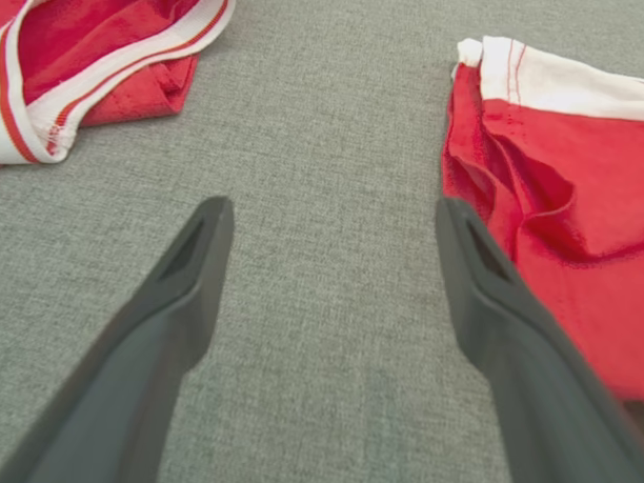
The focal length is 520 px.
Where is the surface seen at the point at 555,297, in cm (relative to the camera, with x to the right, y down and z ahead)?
(7.4, 1.7, 16.6)

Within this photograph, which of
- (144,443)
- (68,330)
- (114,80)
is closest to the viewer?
(144,443)

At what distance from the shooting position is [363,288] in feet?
0.537

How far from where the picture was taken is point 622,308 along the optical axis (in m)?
0.165

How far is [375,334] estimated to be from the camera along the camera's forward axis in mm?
156

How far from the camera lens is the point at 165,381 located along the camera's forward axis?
0.074 meters

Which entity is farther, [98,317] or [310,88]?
[310,88]

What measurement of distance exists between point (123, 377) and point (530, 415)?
5.4 centimetres

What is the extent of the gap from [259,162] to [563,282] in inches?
4.41

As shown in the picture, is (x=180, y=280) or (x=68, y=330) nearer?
(x=180, y=280)

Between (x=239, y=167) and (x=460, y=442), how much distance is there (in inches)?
4.45

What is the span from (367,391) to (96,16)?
0.613 ft

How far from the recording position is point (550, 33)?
26.2 centimetres

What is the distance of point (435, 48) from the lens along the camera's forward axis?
0.241 m

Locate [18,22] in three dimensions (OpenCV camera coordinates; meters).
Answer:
(-0.112, -0.081, 0.180)

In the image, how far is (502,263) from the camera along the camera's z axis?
8.9cm

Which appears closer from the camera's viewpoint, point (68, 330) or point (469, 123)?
point (68, 330)

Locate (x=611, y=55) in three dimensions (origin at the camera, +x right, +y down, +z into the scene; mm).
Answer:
(149, -95, 254)

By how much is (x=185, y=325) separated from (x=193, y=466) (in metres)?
0.072

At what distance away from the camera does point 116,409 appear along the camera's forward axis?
66 millimetres

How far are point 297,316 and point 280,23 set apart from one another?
0.514 ft

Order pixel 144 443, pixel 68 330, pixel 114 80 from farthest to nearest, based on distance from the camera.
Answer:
1. pixel 114 80
2. pixel 68 330
3. pixel 144 443

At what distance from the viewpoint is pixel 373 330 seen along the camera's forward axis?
0.156 meters
